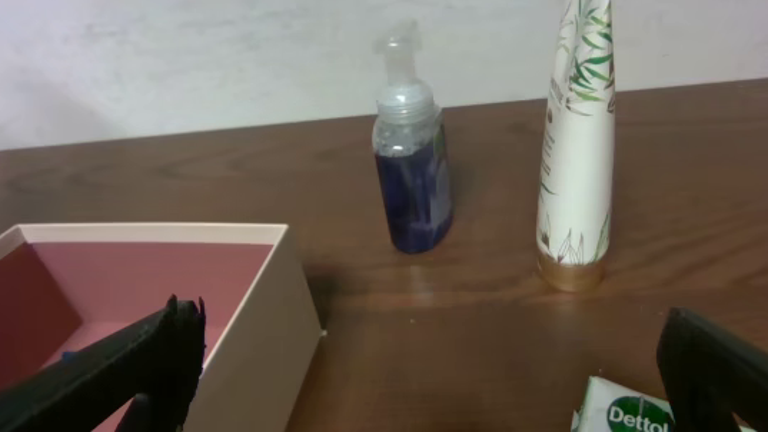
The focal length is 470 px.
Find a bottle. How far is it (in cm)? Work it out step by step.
Location: (409, 133)
Edge pixels: (372, 142), (443, 133)
Span in the image = √((443 − 372)² + (142 − 133)²) = 72 px
Real span ≈ 5.4 cm
Distance = focal length × real span ÷ span in the image = 470 × 5.4 ÷ 72 = 35.2 cm
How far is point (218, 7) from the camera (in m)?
0.53
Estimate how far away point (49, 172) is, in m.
0.57
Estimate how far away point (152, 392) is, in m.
0.08
